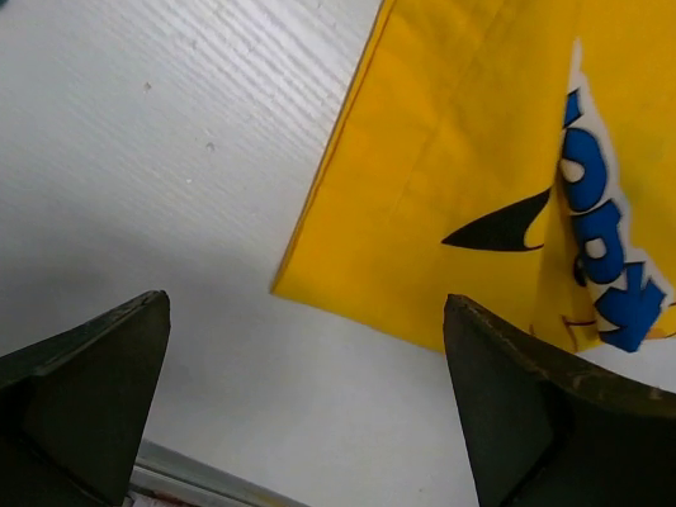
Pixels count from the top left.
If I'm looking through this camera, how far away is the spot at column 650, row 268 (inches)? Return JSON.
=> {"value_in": 11.9}
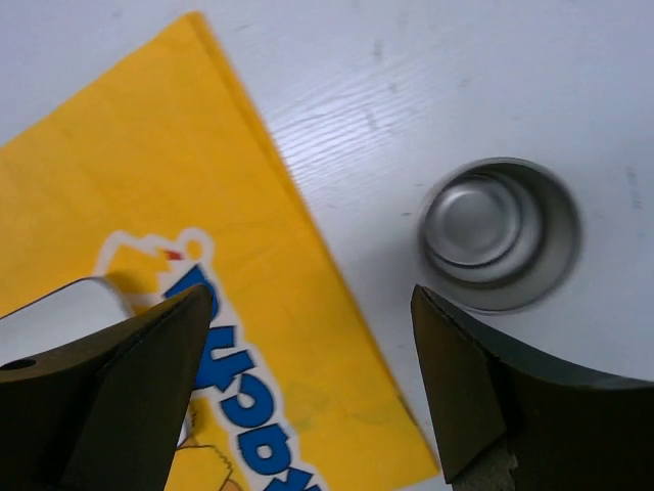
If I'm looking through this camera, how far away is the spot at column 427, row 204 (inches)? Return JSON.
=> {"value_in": 10.9}
